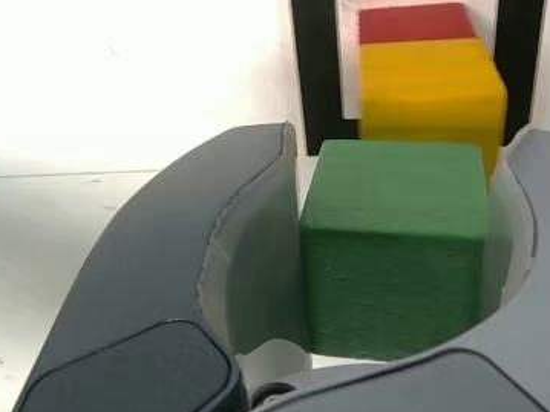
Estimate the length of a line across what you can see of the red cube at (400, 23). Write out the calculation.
Actual size ≈ 4.2 cm
Opposite edges: (358, 26), (473, 20)
Size in pixels = √((473 - 358)² + (26 - 20)²) = 115 px
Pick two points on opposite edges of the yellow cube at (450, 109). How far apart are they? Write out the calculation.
Actual size ≈ 4.0 cm
Opposite edges: (360, 109), (504, 109)
Size in pixels = 504 - 360 = 144 px
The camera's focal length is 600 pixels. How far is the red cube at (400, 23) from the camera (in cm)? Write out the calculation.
Distance = focal length × actual size / size in pixels = 600 × 4.2 / 115 = 21.9 cm
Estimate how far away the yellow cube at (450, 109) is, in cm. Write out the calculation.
Distance = focal length × actual size / size in pixels = 600 × 4.0 / 144 = 16.7 cm
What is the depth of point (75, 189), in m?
0.29
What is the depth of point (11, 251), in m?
0.32
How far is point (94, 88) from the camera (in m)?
0.26
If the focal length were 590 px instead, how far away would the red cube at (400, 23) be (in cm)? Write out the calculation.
Distance = focal length × actual size / size in pixels = 590 × 4.2 / 115 = 21.5 cm
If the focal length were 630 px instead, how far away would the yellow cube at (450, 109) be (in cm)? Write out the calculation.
Distance = focal length × actual size / size in pixels = 630 × 4.0 / 144 = 17.5 cm
